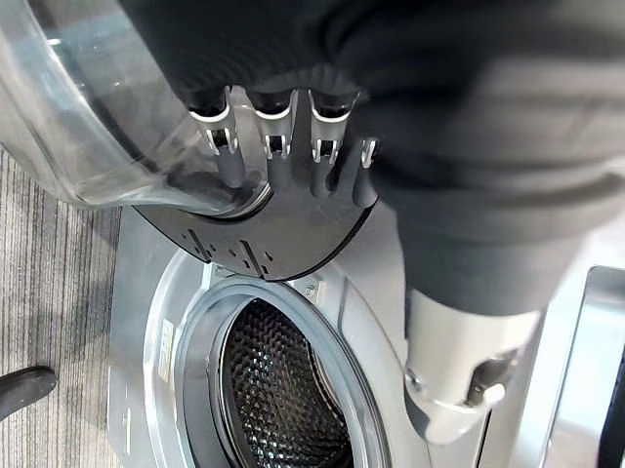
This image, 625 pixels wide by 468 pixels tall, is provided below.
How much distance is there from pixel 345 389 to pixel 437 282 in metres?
0.24

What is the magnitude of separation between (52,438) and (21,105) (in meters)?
0.67

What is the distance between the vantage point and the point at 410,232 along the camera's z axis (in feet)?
0.25

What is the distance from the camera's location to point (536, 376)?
19.4 centimetres

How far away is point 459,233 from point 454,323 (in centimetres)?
2.5

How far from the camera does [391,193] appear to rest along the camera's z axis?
74 mm

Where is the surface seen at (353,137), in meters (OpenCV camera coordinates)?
(0.020, -0.063, 0.169)

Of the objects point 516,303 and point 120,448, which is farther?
point 120,448

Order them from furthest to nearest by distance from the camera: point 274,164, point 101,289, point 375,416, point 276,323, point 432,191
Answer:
point 101,289
point 276,323
point 375,416
point 274,164
point 432,191

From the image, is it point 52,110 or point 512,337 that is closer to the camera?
point 512,337

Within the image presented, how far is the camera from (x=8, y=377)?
50.7 cm

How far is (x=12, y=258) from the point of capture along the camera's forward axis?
1.630ft

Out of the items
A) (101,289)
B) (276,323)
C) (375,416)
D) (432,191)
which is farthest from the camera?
(101,289)

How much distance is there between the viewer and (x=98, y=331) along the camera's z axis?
60.6 cm

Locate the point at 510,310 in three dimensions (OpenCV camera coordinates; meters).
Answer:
(0.045, 0.014, 0.071)

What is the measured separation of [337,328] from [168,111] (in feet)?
0.74

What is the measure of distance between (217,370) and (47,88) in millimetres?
427

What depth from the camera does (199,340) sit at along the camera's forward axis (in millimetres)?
487

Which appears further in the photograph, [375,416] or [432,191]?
[375,416]

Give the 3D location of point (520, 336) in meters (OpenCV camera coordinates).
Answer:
(0.051, 0.022, 0.077)

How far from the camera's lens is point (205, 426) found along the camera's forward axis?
1.564 feet

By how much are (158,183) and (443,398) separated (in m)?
0.23

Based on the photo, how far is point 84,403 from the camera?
60.7 centimetres
